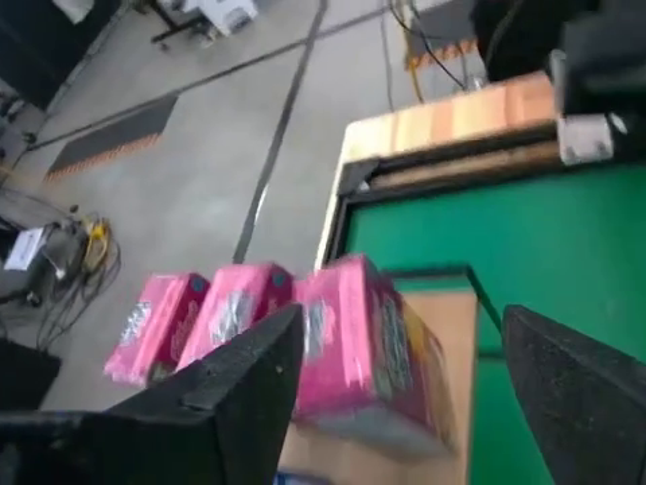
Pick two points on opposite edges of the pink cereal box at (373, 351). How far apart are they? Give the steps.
Physical span ≈ 9.3 cm
Endpoints: (373, 267), (373, 445)
Apparent span = 445 - 267 = 178 px
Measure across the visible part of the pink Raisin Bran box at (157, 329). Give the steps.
Physical span ≈ 6.8 cm
Endpoints: (132, 383), (185, 274)
Apparent span = sqrt((185 - 132)^2 + (383 - 274)^2) = 121 px
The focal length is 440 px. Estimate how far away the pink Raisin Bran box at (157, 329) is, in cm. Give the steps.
Depth = focal length * physical span / apparent span = 440 * 6.8 / 121 = 24.7 cm
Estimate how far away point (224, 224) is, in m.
2.176
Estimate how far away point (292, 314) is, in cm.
9.8
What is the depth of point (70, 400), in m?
2.008
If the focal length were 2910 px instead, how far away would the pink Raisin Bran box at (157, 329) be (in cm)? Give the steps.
Depth = focal length * physical span / apparent span = 2910 * 6.8 / 121 = 163.5 cm
